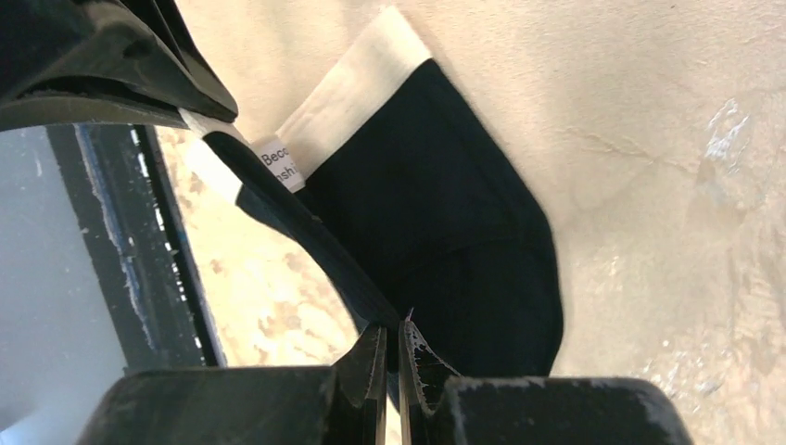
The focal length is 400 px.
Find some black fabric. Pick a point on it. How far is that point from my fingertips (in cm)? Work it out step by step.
Where the fingertips would meet: at (393, 326), depth ~ 14.6 cm
Black fabric: at (421, 199), depth ~ 23.3 cm
Ahead = object depth - fingertip depth = 23.3 - 14.6 = 8.7 cm
Right of the fingertips ~ 1.4 cm
Down from the fingertips ~ -5.2 cm
Straight-line distance = sqrt(ahead**2 + right**2 + down**2) = sqrt(8.7**2 + 1.4**2 + (-5.2)**2) = 10.2 cm
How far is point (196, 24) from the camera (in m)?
0.271
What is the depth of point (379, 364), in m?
0.094
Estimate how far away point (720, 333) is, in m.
0.192
